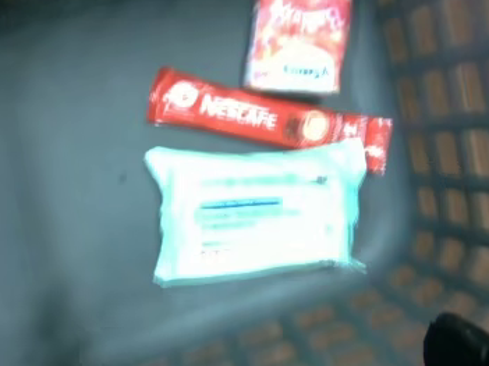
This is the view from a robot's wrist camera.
Distance from the end of the fingers to the red packet located at (303, 6), please. Round it. About 9 in straight-line.
Distance from the end of the fingers to the pale green toilet tissue pack located at (259, 208), please. Round it. About 8 in straight-line.
